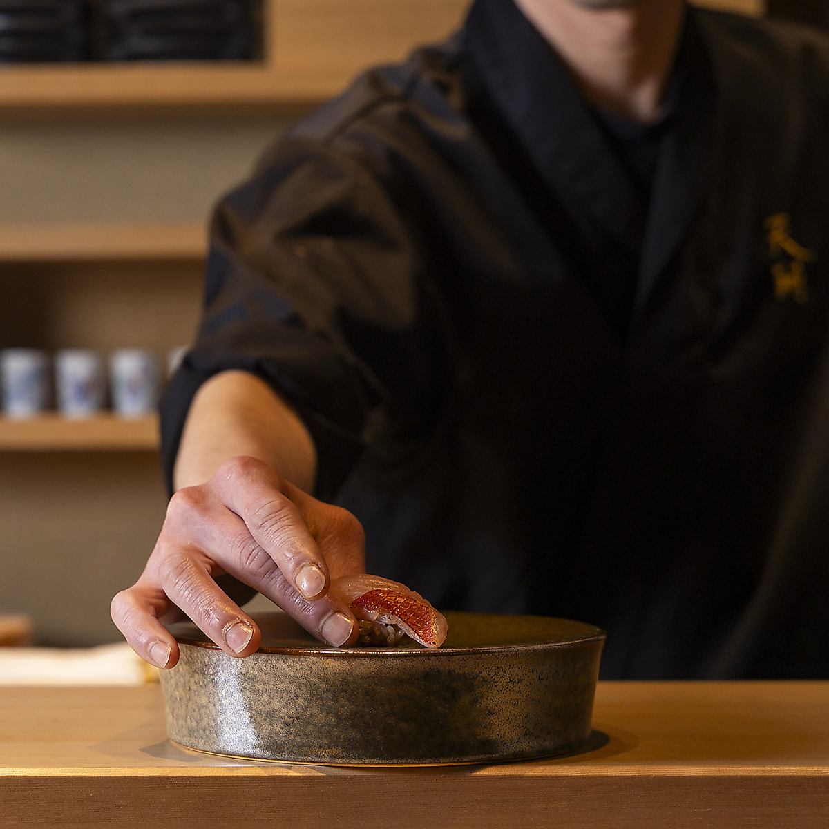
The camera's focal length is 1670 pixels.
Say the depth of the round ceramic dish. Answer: 31.0 inches.
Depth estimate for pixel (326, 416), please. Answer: 47.8 inches.
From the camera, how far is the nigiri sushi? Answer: 33.0 inches.
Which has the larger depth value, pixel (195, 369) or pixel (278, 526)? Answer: Pixel (195, 369).
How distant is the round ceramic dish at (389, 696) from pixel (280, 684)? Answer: 2.1 inches.
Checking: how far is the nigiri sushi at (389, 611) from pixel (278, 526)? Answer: 3.0 inches.
